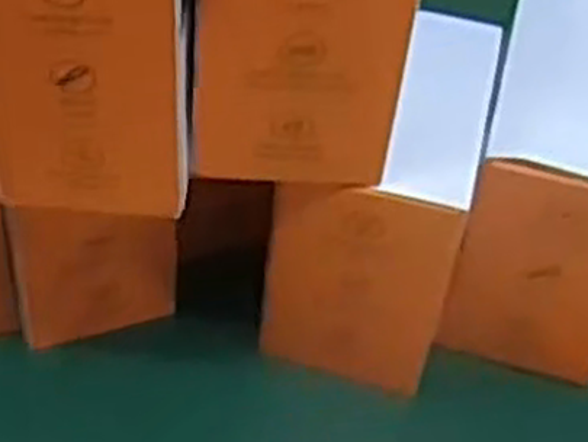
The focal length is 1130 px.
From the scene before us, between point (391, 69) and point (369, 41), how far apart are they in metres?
0.014

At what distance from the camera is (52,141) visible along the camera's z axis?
0.343 meters

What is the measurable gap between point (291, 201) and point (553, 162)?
3.42 inches

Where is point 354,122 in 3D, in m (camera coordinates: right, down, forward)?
(0.018, -0.031, 0.361)

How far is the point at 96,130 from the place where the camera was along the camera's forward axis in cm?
33.7

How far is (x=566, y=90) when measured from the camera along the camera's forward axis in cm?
42.2

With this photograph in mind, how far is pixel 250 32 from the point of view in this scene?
33.1 cm

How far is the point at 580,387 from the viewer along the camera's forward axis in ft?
1.548

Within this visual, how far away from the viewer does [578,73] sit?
42.8cm

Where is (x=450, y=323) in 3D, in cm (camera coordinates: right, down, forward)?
(6.0, 3.9, 46.5)

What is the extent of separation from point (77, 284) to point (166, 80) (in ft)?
0.470

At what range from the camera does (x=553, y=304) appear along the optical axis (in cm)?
44.2

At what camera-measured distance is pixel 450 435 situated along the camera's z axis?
0.478 meters

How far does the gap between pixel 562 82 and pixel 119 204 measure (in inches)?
6.60

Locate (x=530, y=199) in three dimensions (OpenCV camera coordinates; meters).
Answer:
(0.079, -0.008, 0.406)

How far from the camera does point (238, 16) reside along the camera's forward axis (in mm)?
327

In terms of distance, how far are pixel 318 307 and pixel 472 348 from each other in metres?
0.073
